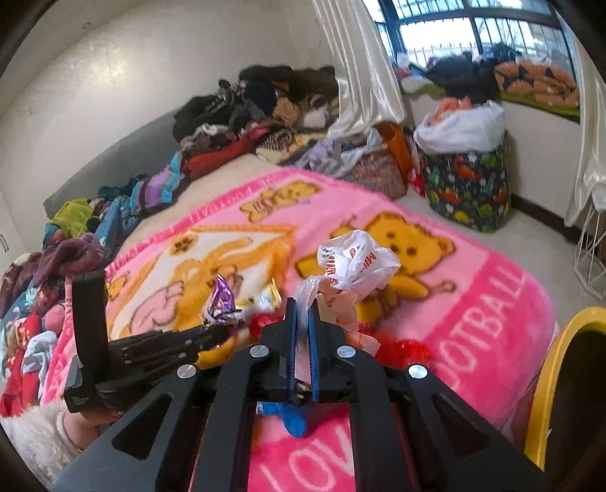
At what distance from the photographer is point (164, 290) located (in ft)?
1.34

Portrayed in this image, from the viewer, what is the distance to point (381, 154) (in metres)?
1.26

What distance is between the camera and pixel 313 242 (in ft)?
1.25

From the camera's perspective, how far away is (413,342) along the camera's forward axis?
17.7 cm

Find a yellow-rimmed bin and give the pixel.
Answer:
(560, 378)

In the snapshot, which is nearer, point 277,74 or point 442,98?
point 442,98

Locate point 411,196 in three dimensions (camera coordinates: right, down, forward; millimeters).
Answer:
(711, -328, 1362)

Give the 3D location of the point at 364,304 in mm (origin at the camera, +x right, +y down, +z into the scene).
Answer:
(76, 68, 268)

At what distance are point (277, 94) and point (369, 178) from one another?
0.89m

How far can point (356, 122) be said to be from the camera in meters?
1.43

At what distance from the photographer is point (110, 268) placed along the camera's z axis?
57.0 cm

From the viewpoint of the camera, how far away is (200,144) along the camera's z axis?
4.457 feet

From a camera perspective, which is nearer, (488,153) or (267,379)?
(267,379)

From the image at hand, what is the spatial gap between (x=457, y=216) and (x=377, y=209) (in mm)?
880

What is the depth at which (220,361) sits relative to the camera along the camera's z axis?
0.788 feet

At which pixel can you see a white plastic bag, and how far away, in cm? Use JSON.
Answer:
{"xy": [352, 265], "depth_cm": 16.0}

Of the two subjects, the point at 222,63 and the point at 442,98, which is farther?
the point at 222,63

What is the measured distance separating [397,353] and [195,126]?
179.6 cm

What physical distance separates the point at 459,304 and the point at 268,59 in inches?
103.02

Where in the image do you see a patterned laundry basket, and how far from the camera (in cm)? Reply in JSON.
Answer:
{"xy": [465, 178], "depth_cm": 81.7}
